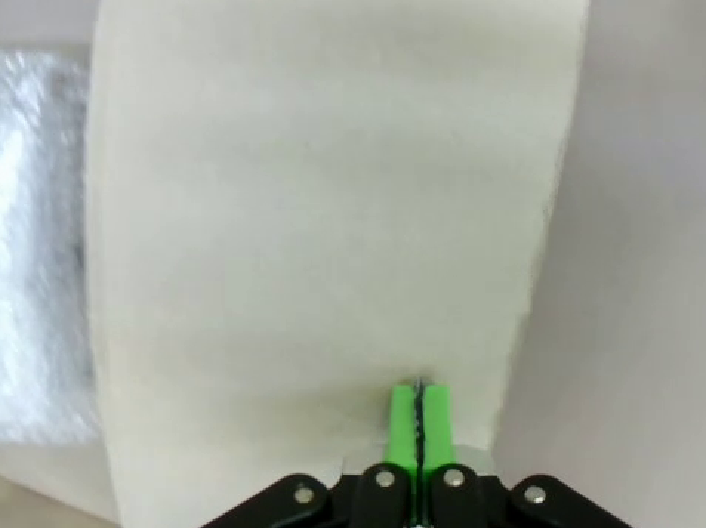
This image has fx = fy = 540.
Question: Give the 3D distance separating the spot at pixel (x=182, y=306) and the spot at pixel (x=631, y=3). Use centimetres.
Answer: They're about 20 centimetres apart.

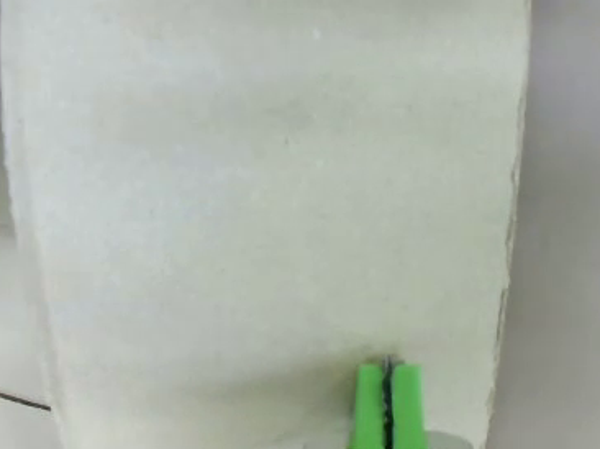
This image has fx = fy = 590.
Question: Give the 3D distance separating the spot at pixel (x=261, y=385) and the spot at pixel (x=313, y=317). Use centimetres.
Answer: They're about 2 centimetres apart.

